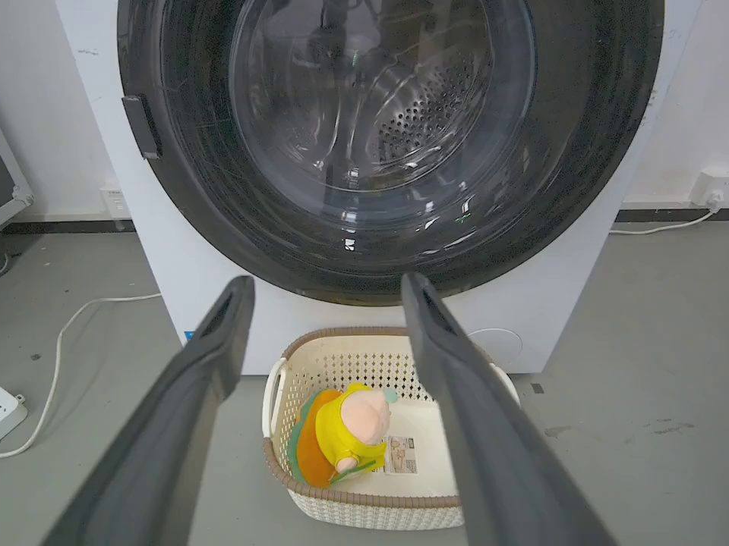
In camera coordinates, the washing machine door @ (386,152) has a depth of 45.3cm.
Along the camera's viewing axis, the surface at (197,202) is 39.5cm out.
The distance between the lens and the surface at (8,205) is 88.2cm.
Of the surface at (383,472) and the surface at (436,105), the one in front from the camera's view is the surface at (436,105).
